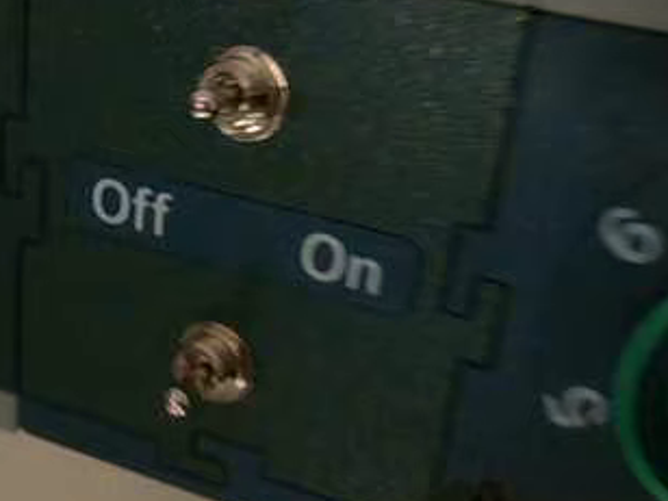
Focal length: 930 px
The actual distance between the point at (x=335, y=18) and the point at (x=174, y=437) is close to 0.093 meters.
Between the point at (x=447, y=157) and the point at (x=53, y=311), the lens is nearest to the point at (x=447, y=157).
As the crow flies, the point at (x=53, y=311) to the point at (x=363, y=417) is 0.074 meters.
